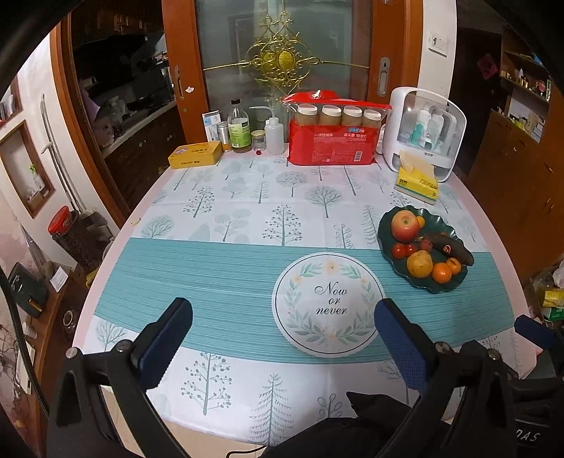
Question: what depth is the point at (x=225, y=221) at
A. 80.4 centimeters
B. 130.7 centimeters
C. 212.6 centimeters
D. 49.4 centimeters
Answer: D. 49.4 centimeters

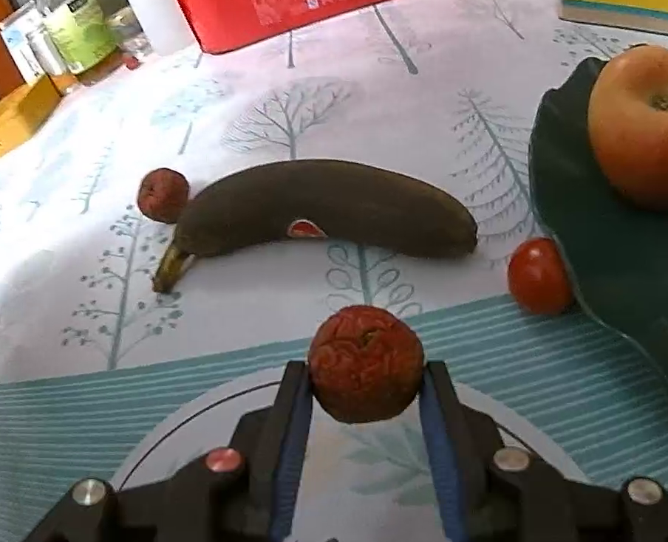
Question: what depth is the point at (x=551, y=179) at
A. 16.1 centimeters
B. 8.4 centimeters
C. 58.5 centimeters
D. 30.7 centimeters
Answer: A. 16.1 centimeters

